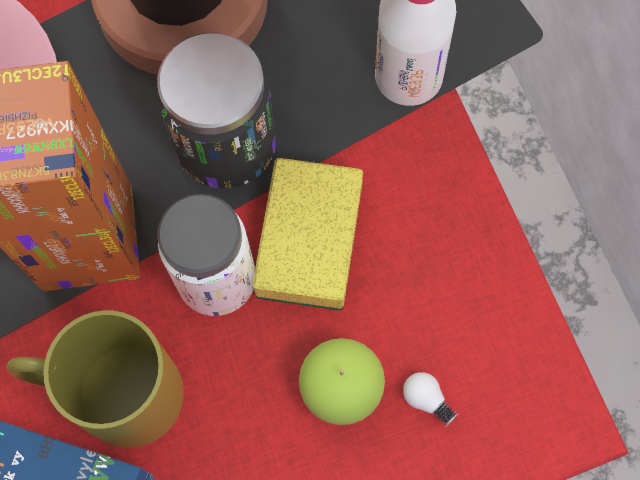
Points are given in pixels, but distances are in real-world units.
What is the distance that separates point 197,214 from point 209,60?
0.113m

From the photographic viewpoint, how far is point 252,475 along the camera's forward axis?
30.77 inches

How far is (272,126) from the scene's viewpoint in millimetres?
815

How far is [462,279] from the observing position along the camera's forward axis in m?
0.824

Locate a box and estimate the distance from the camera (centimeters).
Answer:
(61, 184), 63.3 centimeters

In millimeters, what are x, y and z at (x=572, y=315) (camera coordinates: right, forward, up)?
(368, 1584, -110)

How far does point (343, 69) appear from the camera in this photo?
879 millimetres

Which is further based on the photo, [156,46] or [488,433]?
[156,46]

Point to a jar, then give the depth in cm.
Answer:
[206,254], 71.4 cm

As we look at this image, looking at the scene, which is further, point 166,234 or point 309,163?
point 309,163

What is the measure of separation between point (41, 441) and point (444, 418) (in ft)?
0.917

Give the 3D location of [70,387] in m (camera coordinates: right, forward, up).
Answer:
(-0.176, 0.766, -0.104)

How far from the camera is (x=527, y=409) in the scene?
0.793 metres

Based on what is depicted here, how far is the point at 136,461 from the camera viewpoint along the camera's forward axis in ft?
2.579

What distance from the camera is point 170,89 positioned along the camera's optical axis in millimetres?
749

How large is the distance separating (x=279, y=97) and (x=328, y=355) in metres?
0.231

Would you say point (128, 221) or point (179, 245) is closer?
point (179, 245)

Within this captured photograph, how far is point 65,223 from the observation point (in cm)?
69.4

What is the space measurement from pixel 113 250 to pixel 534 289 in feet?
1.029
